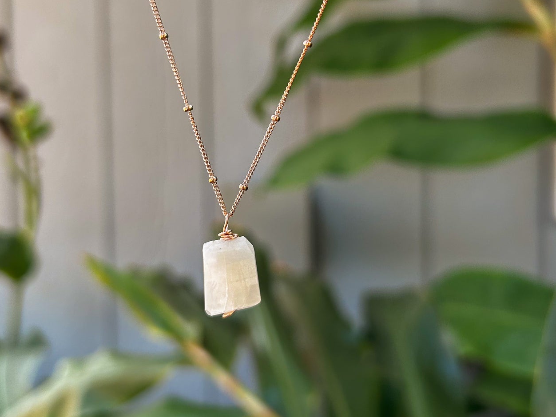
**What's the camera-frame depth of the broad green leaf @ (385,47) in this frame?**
66.2 cm.

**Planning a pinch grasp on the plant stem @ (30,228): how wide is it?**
0.7 cm.

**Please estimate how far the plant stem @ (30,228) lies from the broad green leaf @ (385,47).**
28.5 cm.

